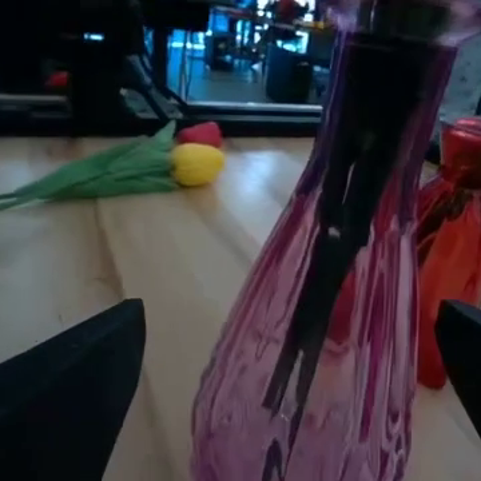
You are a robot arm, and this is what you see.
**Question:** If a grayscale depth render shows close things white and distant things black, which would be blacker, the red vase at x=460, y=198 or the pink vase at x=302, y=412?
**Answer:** the red vase

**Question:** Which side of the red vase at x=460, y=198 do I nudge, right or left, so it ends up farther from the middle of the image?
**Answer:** left

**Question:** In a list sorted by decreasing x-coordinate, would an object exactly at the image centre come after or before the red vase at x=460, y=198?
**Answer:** after

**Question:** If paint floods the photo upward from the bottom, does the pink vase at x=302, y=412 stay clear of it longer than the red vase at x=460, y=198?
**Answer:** no

